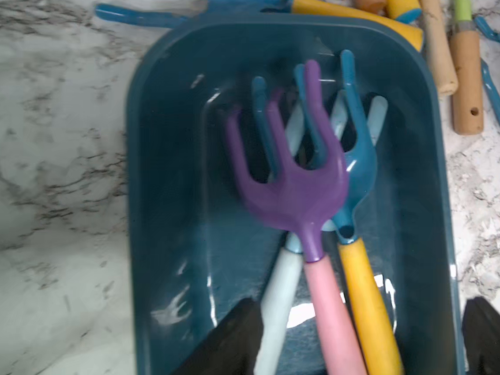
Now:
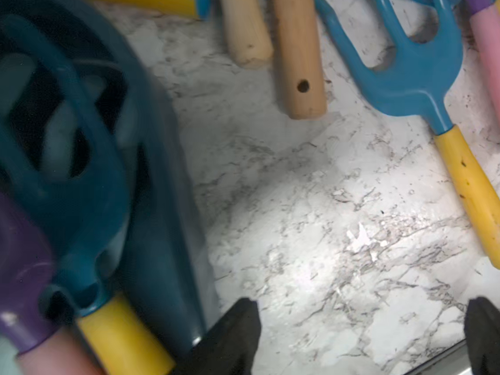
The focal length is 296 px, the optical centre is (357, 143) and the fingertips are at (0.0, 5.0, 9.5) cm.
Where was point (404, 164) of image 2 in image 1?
out of view
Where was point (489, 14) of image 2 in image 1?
out of view
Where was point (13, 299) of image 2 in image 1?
[317, 224]
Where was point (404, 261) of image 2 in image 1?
out of view
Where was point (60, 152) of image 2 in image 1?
[338, 135]
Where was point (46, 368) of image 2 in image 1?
[321, 276]
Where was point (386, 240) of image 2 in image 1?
out of view
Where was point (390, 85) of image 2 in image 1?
out of view
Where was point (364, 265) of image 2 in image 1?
[491, 250]
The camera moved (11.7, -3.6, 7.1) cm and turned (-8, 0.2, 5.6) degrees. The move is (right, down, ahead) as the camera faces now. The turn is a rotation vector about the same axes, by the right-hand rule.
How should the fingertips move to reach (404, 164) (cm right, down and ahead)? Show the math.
Match in image 1: out of view, so can't triangulate
Depth ≈ 20.0 cm
Right of the camera = (x - centre x) · depth / focal length = (404 - 357) · 20.0 / 296 = 3.2 cm
Down from the camera = (y - centre y) · depth / focal length = (164 - 143) · 20.0 / 296 = 1.4 cm
From the fingertips = (right, down, depth) - fingertips = (3.2, 1.4, 20.0) - (0.0, 5.0, 9.5) = (3.2, -3.6, 10.5) cm
If I closed now, would that point be between the fingertips? no
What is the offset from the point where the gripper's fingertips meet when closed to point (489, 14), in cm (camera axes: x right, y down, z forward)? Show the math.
Match in image 1: out of view, so can't triangulate
Depth ≈ 18.3 cm
Right of the camera ≈ 8.1 cm
Down from the camera ≈ -7.5 cm
From the fingertips = (right, down, depth) - fingertips = (8.1, -7.5, 18.3) - (0.0, 5.0, 9.5) = (8.1, -12.5, 8.8) cm
If I closed now, would that point be between the fingertips? no
